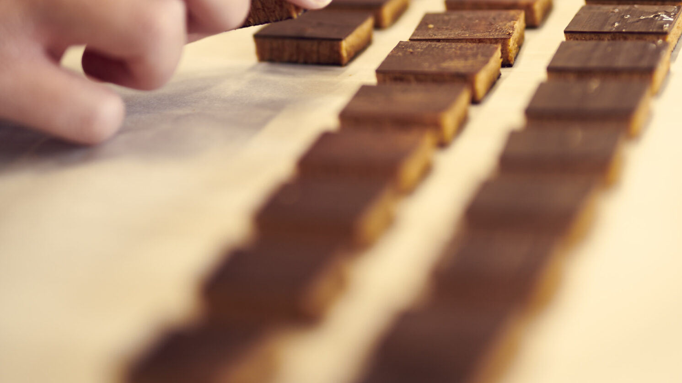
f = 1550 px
| depth at the layered chocolate piece @ 443,65 | 401 millimeters |
| the layered chocolate piece @ 443,65 max extent | 31 millimeters |
| camera depth of the chocolate piece @ 204,368 | 294 millimeters |
